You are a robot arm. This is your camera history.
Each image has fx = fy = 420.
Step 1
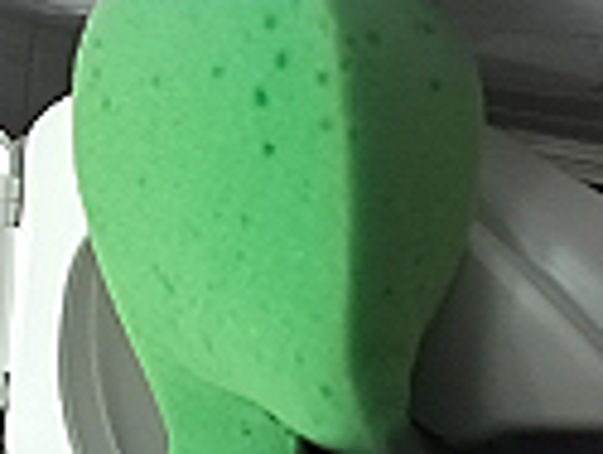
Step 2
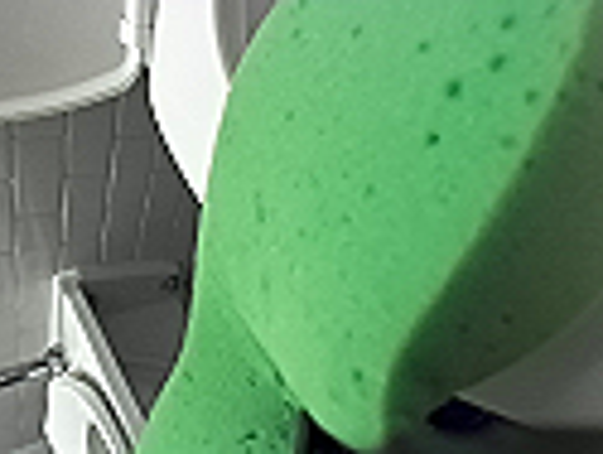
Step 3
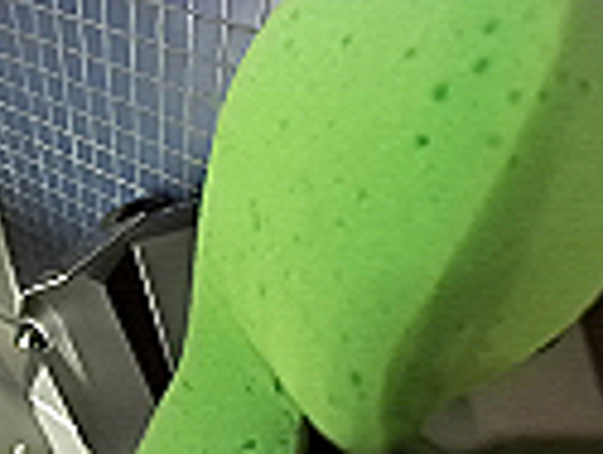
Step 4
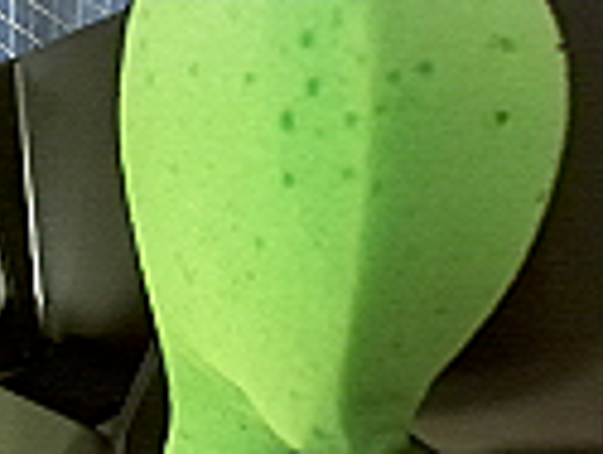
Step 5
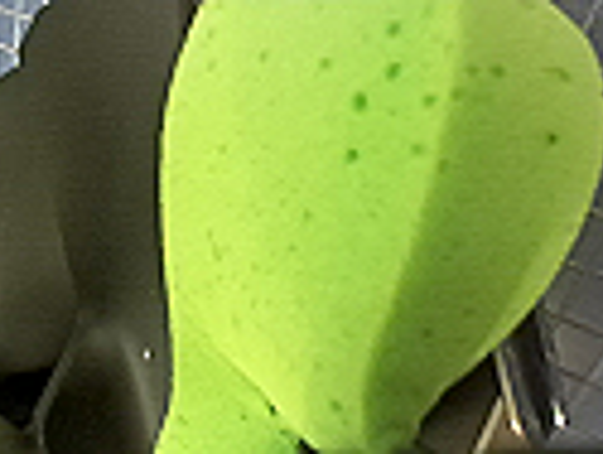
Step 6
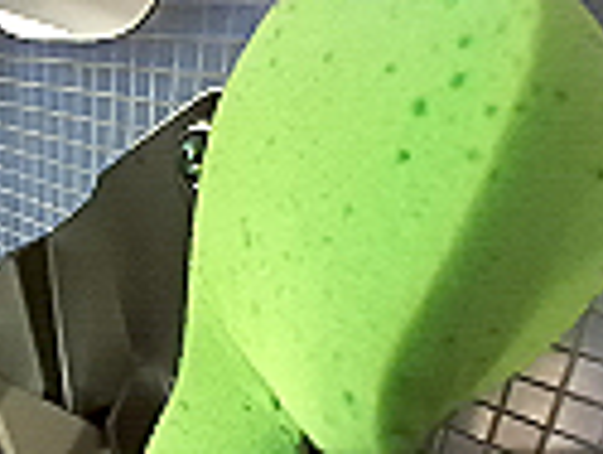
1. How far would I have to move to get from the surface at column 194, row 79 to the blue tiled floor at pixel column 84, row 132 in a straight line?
31.3cm
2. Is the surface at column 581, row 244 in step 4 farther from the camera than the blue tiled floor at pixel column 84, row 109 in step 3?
no
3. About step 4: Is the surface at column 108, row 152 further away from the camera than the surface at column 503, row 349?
yes
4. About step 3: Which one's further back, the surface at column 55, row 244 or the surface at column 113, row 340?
the surface at column 55, row 244
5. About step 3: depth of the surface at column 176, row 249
42.0cm
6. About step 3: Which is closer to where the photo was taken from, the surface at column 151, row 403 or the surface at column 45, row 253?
the surface at column 151, row 403
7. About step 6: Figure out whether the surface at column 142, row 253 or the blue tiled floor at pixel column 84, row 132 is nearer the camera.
the surface at column 142, row 253
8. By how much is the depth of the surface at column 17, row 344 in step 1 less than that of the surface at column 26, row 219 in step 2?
37.1cm
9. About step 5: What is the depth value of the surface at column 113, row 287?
24.1cm
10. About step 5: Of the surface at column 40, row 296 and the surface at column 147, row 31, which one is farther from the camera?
the surface at column 40, row 296
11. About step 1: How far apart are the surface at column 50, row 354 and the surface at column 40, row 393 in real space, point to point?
3.6cm
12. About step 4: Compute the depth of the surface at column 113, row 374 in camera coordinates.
30.7cm
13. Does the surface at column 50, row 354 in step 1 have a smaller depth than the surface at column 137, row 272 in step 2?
yes
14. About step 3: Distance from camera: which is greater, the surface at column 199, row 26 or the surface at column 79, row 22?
the surface at column 79, row 22
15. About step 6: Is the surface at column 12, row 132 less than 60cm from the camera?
no
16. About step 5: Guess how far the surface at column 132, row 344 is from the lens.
23.9cm
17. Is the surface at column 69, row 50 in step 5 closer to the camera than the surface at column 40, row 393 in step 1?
yes
